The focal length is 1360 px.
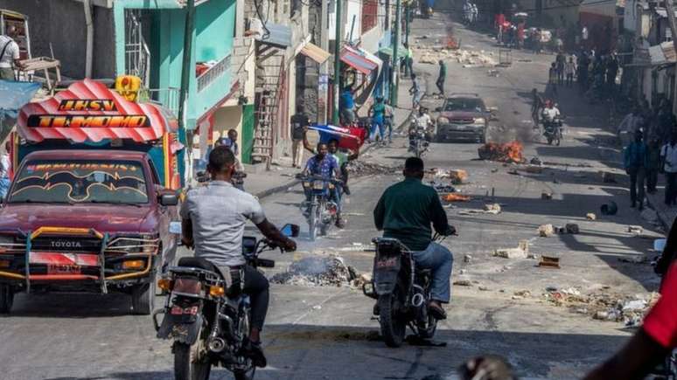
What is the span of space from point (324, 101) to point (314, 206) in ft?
97.9

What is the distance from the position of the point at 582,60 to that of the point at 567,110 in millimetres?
5114

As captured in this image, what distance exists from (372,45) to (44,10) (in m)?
40.5

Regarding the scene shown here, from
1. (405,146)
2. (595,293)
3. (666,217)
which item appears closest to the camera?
(595,293)

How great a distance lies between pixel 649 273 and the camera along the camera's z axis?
19875 mm

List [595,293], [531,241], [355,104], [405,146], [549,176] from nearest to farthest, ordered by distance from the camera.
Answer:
[595,293] < [531,241] < [549,176] < [405,146] < [355,104]

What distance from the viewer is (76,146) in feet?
60.3

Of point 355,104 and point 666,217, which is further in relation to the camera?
point 355,104

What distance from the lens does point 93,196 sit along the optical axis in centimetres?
1448

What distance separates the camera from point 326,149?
22859 millimetres

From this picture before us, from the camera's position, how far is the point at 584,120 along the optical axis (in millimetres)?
60562

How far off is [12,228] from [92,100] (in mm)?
5271

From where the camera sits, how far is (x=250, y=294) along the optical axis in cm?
930

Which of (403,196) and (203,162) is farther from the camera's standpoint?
(203,162)

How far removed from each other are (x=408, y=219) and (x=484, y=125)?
39.5 m

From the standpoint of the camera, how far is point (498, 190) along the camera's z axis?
1382 inches

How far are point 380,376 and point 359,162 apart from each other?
32.0 metres

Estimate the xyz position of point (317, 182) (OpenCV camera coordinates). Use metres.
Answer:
(-0.36, -0.13, 22.59)

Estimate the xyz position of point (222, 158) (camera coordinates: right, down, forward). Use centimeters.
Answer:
(-78, -21, 920)

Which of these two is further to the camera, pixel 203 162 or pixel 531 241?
pixel 203 162

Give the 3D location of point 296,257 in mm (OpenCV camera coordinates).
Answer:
(-604, 979, 19766)

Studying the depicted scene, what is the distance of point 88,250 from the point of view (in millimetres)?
13305

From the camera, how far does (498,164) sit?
43312 millimetres
